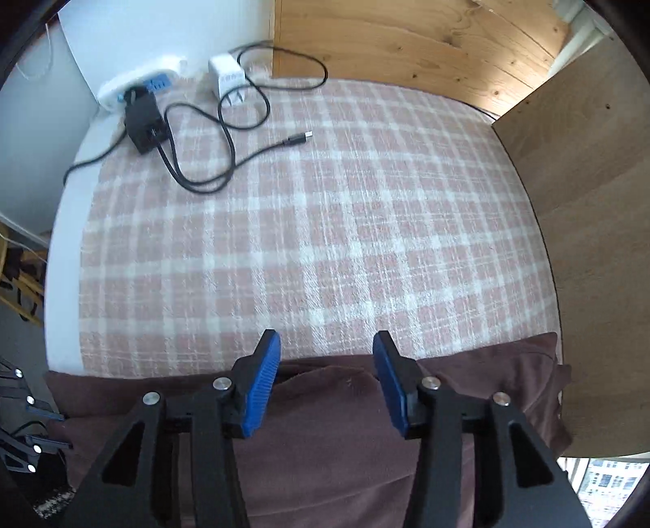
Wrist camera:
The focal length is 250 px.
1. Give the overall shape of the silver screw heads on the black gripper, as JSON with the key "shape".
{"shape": "round"}
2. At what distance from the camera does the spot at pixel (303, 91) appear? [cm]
26.4
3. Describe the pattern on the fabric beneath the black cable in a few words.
Pale checks with white lines
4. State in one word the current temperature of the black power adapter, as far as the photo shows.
Unknown
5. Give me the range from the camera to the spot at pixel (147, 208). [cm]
20.4
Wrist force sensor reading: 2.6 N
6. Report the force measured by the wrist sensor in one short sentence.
The wrist sensor measures a force of 2.6 N.
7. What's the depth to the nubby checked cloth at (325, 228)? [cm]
22.3
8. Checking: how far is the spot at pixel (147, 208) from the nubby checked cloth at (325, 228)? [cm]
18.5
